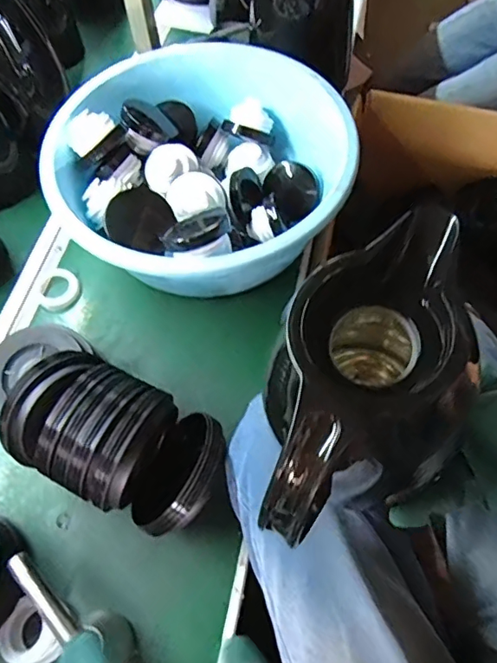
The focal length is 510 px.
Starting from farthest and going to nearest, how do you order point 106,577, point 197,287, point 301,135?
1. point 301,135
2. point 197,287
3. point 106,577

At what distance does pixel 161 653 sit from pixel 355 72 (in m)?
2.05

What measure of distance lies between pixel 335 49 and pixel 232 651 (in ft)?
2.59

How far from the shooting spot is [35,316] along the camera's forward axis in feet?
2.14

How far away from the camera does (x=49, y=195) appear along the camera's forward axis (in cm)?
57.3

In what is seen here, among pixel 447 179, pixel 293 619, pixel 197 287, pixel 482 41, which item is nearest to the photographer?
pixel 293 619

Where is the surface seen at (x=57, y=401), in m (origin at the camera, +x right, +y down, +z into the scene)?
(-0.186, 0.068, 0.492)

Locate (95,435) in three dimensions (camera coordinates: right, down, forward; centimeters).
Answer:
(-14.4, 9.9, 47.8)

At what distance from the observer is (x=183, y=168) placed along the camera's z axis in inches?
25.39

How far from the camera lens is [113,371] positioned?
0.51 metres

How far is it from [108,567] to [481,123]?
82.1 centimetres

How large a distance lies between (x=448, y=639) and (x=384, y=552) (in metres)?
0.14

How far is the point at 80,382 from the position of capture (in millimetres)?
502

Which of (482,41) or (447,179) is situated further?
(482,41)

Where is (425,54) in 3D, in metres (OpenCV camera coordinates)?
(0.425, -0.666, 1.215)

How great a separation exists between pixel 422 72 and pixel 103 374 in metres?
1.14

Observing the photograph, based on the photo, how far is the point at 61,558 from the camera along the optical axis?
525 millimetres

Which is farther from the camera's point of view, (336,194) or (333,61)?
(333,61)

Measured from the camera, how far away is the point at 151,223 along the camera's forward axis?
62.2 cm

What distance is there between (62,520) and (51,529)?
1.4cm

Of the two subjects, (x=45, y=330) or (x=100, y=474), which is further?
(x=45, y=330)

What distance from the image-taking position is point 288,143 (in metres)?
0.73

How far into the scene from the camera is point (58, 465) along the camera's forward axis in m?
0.47
